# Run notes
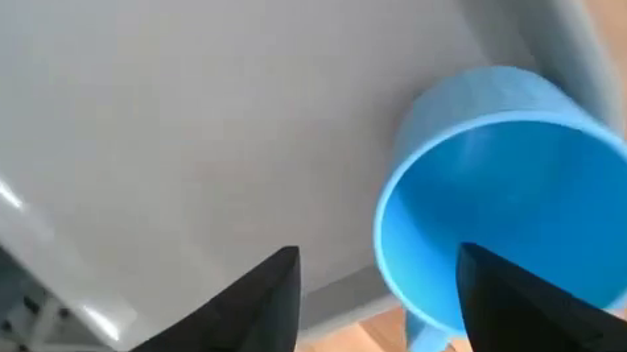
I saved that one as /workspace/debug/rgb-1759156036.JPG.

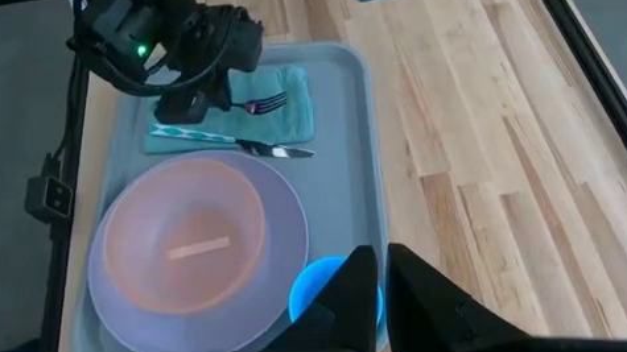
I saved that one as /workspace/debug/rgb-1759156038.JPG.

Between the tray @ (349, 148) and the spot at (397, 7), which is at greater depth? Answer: Measured from the camera, the farther of the tray @ (349, 148) and the spot at (397, 7) is the spot at (397, 7).
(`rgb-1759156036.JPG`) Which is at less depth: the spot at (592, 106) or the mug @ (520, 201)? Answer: Of the mug @ (520, 201) and the spot at (592, 106), the one nearer the lens is the spot at (592, 106).
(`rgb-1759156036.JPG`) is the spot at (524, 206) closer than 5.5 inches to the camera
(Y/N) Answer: N
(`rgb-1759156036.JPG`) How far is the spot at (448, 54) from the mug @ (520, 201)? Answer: The 3D distance between the spot at (448, 54) and the mug @ (520, 201) comes to 3.1 inches.
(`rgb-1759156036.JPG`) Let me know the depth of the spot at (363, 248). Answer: The spot at (363, 248) is at a depth of 9.9 inches.
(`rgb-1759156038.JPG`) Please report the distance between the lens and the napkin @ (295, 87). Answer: The camera sees the napkin @ (295, 87) at a depth of 24.2 inches.
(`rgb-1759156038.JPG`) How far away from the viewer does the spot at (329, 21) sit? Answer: The distance between the camera and the spot at (329, 21) comes out to 27.3 inches.
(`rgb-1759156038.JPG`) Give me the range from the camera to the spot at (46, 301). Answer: The spot at (46, 301) appears at a camera distance of 19.8 inches.
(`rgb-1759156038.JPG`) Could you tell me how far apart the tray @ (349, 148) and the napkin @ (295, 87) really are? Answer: The straight-line distance between the tray @ (349, 148) and the napkin @ (295, 87) is 4.9 inches.
